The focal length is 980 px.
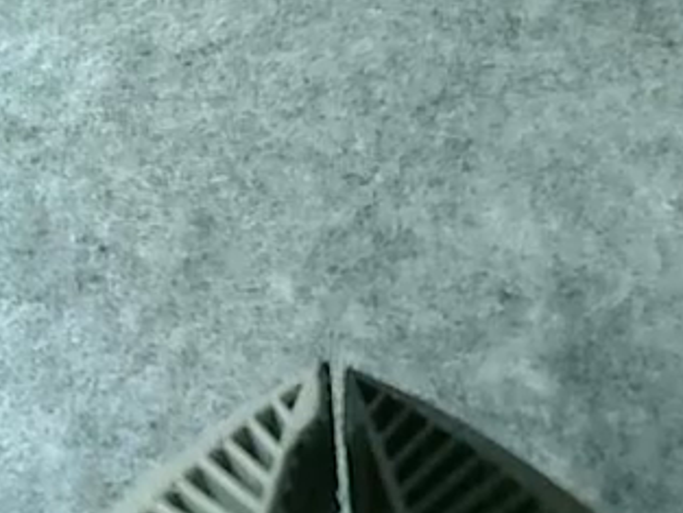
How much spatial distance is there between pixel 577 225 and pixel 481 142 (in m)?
0.023

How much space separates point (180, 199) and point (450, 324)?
0.186ft

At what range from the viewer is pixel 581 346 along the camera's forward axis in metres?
0.158

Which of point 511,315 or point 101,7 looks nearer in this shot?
point 511,315

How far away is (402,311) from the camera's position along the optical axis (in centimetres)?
16.7

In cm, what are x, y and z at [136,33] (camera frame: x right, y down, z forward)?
(-4.0, -4.4, 20.0)

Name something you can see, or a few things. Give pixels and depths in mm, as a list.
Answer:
- grey felt (393, 49): 185 mm

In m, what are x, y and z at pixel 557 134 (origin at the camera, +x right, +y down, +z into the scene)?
(0.038, -0.022, 0.171)

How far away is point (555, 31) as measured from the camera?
178 mm

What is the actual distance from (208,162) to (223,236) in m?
0.015

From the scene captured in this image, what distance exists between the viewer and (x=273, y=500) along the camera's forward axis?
10.2 cm

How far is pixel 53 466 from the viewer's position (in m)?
0.174

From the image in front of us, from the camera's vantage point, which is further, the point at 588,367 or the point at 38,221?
the point at 38,221

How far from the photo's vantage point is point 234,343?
0.568 ft

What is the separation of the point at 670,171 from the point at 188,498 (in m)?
0.102

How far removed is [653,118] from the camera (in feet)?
0.550

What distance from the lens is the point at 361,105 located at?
18.2 cm
